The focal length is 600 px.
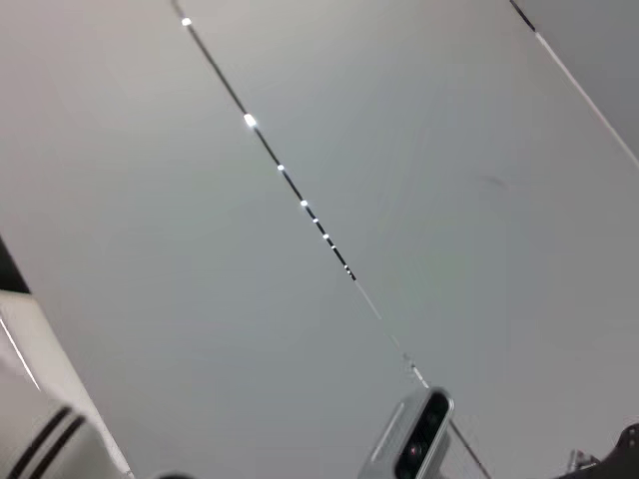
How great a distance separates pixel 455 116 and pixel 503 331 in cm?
29.7

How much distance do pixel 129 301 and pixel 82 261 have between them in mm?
89

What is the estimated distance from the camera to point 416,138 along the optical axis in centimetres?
83.3

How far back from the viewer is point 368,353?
0.80 metres

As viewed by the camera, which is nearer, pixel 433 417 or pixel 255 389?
pixel 433 417

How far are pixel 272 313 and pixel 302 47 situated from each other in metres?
0.38

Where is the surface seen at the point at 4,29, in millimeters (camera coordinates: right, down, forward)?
(-481, -316, 910)

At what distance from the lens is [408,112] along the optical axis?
2.750 ft

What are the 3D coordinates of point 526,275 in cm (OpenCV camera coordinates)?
(26.3, 4.6, 79.7)

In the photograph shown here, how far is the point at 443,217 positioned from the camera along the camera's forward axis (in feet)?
2.68

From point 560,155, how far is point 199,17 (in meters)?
0.54

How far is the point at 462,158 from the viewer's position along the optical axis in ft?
2.70

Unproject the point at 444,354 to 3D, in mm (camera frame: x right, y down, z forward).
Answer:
(155, 150, 795)

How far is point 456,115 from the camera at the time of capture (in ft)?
2.73

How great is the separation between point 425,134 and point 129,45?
0.45m

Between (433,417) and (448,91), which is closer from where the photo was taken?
(433,417)

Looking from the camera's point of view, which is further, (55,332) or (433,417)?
(55,332)

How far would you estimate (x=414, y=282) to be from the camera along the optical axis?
0.81 metres

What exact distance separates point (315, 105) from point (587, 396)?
0.53 meters

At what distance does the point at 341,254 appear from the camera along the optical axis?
0.82 meters

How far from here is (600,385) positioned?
77.3 cm
